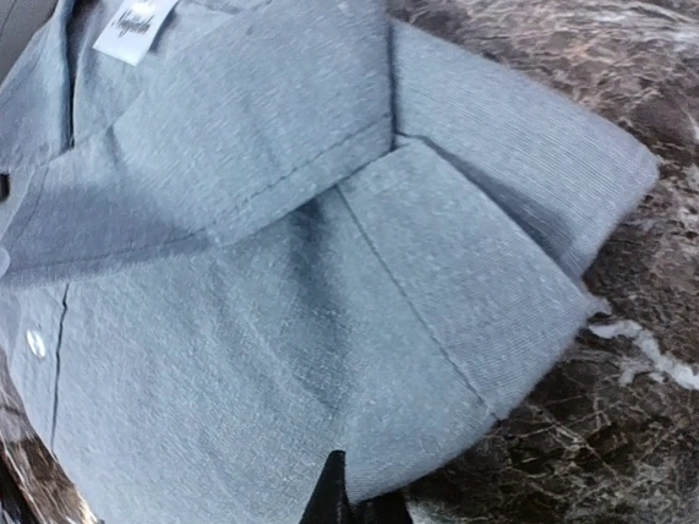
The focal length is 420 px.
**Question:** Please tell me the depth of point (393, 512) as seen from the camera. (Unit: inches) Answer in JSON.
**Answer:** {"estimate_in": 2.6}

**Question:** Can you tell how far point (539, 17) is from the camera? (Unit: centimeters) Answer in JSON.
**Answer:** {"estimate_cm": 8.5}

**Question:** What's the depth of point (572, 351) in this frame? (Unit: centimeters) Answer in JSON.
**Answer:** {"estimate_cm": 8.4}

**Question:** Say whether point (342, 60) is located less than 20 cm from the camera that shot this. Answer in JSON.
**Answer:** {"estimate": true}

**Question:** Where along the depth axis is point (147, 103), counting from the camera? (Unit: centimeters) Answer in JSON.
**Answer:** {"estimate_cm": 11.3}

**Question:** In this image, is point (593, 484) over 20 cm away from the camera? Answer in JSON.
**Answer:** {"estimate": false}

